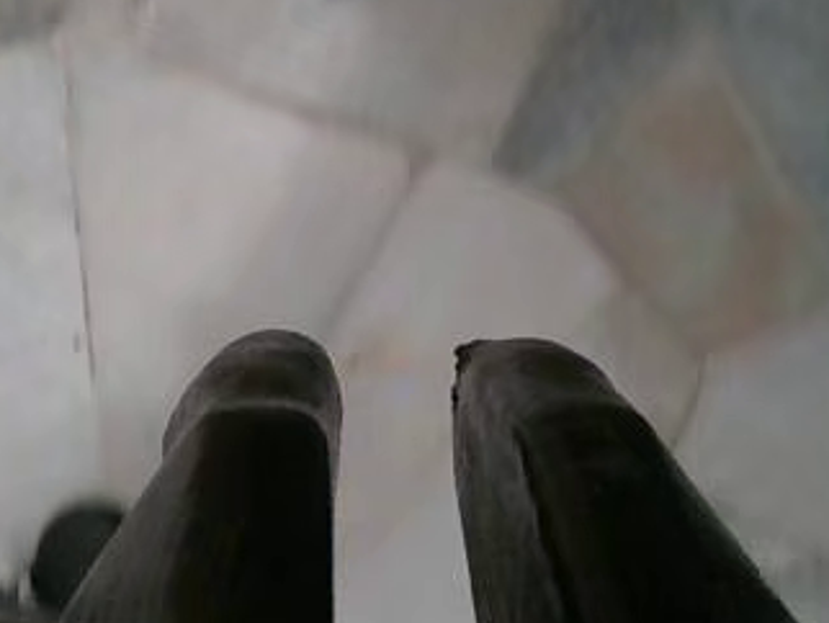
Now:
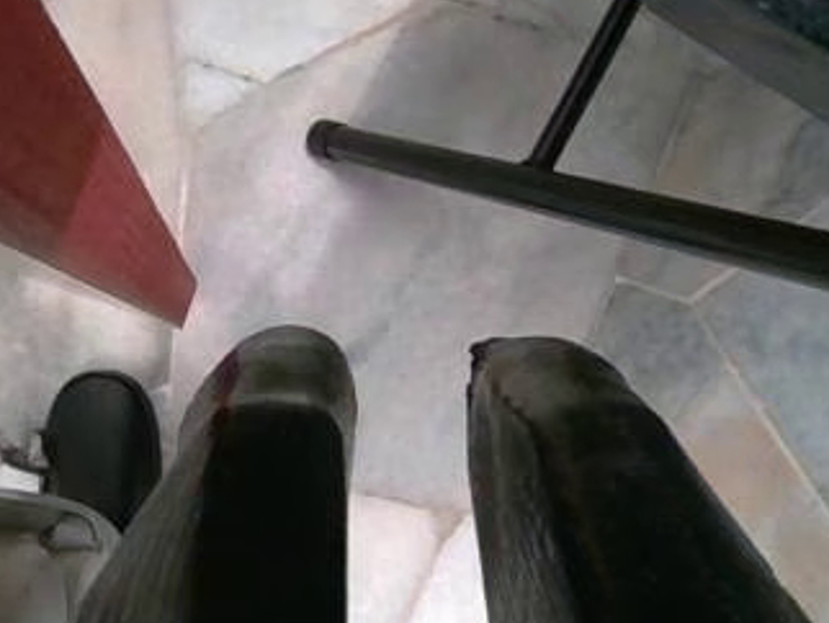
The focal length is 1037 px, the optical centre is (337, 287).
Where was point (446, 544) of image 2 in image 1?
[418, 184]
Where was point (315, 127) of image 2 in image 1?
out of view
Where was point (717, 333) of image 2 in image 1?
[689, 5]
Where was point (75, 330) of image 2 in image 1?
out of view
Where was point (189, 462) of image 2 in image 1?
on the gripper
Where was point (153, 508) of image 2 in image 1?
on the gripper
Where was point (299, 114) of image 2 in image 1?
out of view
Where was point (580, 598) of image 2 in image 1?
on the gripper
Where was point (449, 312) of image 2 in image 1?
out of view
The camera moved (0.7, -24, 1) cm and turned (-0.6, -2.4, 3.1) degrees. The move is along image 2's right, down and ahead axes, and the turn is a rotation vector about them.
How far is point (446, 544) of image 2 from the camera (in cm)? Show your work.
Match in image 1: (418, 184)
Lens distortion: small
Without the rotation = (418, 184) rotated by (0.6, 2.4, -3.1) degrees = (456, 167)
Shift in y = 167 − 544 = -377 px
Pixels from centre = 167 − 287 = -120 px
Depth = (focal length × move down − pixels from centre × move ahead) / shift = (1037 × (-24) − (-120) × 1) / (-377) = (-24888 − (-120)) / (-377) = -24768 / (-377) = 65.7 cm
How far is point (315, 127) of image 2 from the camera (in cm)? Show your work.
Match in image 1: out of view, so can't triangulate
Depth by eye ≈ 64.8 cm
